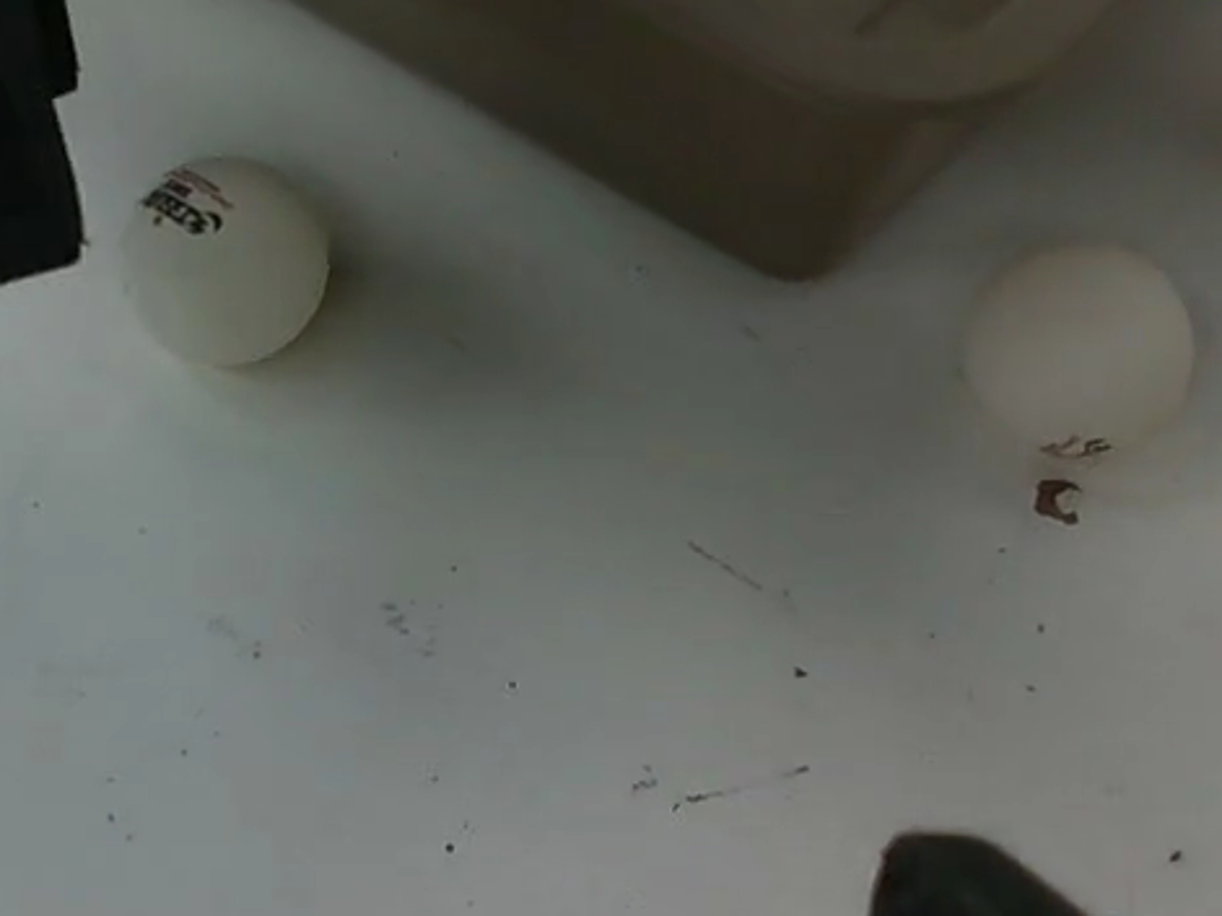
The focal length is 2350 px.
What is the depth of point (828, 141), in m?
0.41
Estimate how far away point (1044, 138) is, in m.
0.50
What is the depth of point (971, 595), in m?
0.43
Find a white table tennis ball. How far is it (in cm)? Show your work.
Pixel: (224, 234)
Edge pixels: (123, 264), (328, 264)
Apparent span = 328 − 123 = 205 px
True span ≈ 3.9 cm
Distance from the camera = focal length × true span ÷ apparent span = 2350 × 3.9 ÷ 205 = 44.7 cm
